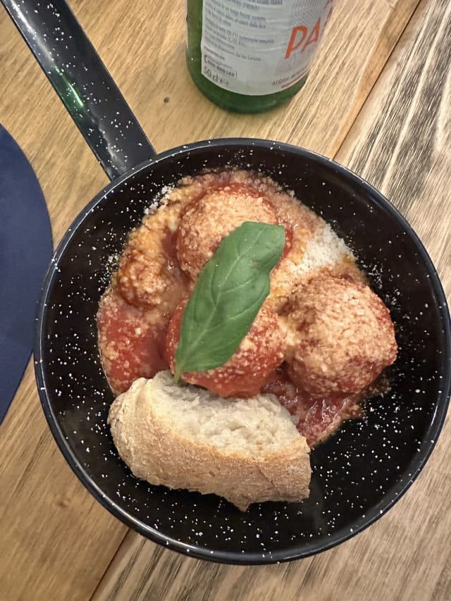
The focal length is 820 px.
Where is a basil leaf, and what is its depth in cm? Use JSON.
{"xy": [227, 296], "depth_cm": 33.9}
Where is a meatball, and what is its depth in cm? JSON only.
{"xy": [337, 336], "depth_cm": 35.5}
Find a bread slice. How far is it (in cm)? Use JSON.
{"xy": [211, 442], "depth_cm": 35.2}
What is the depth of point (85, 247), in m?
0.372
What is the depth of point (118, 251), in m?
0.394
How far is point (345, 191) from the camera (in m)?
0.382
